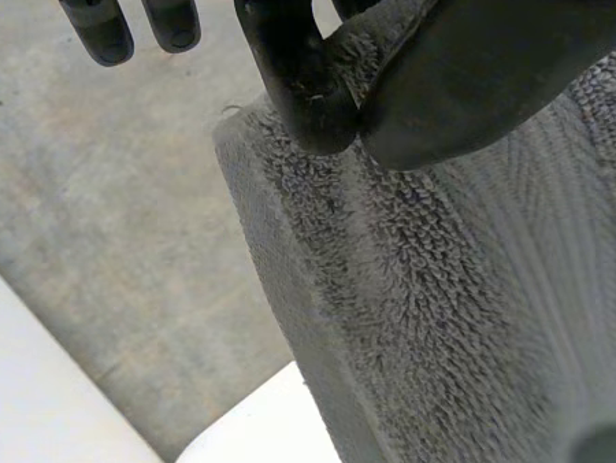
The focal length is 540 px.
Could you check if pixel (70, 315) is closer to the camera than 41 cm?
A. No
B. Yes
A.
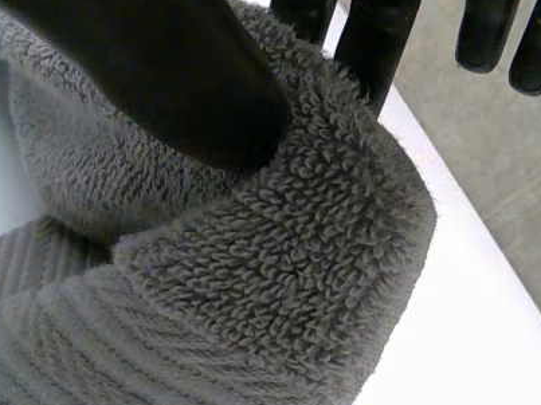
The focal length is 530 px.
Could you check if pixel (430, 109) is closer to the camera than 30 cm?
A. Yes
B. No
B.
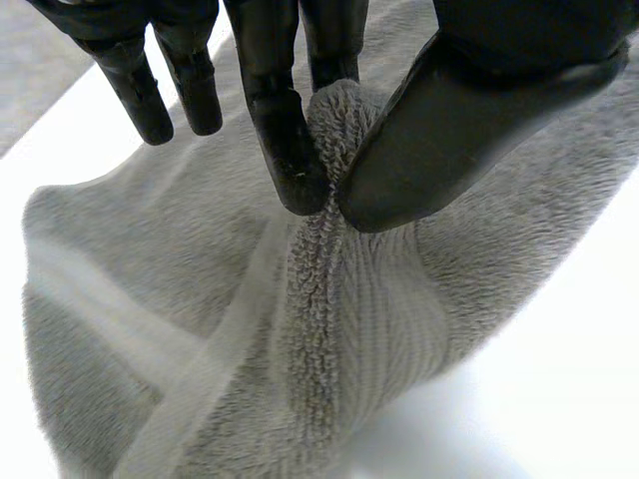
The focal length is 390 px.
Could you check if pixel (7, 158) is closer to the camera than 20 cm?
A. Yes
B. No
B.
